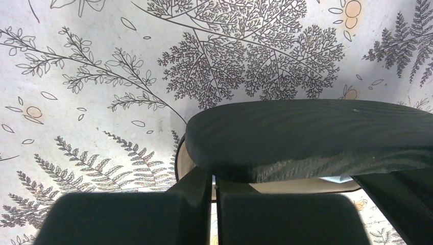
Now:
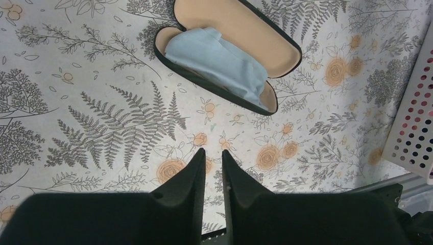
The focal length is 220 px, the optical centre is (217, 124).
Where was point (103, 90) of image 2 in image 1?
[93, 137]
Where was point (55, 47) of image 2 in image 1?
[11, 62]
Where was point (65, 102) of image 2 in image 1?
[29, 148]
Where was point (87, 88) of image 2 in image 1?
[66, 132]
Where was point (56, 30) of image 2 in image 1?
[12, 33]
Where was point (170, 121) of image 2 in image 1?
hidden
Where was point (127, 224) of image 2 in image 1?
on the gripper
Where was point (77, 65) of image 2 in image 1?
[50, 96]
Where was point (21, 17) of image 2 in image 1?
out of view
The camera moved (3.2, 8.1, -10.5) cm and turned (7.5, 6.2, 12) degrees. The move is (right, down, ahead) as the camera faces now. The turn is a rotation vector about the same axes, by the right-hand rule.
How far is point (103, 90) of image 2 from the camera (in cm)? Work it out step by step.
In image 1: (93, 137)
Lens distortion: small
Without the rotation = (93, 137) rotated by (-7.5, -6.2, -12) degrees = (65, 199)
Parallax in y = 199 − 90 = 109 px
Pixels from centre = 199 − 124 = 75 px
Depth = (focal length × move down − pixels from centre × move ahead) ÷ parallax = (220 × 8.1 − 75 × (-10.5)) ÷ 109 = (1782 − (-787.5)) ÷ 109 = 2569.5 ÷ 109 = 23.6 cm
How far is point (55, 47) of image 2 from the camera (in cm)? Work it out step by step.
In image 1: (11, 62)
Lens distortion: small
Without the rotation = (11, 62) rotated by (-7.5, -6.2, -12) degrees = (-41, 137)
Parallax in x = -41 − 55 = -96 px
Pixels from centre = -41 − 217 = -258 px
Depth = (focal length × move right − pixels from centre × move ahead) ÷ parallax = (220 × 3.2 − (-258) × (-10.5)) ÷ (-96) = (704 − 2709) ÷ (-96) = -2005 ÷ (-96) = 20.9 cm
